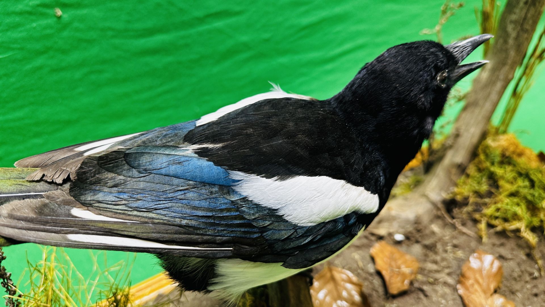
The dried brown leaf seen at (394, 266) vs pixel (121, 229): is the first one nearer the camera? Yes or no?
No

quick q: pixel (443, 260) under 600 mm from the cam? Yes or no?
Yes

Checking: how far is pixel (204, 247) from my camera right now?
Pixel (204, 247) sits about 296 mm away.

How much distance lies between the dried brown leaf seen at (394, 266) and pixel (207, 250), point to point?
Somewhere around 165 mm.

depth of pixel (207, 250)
I'd estimate 296 mm.

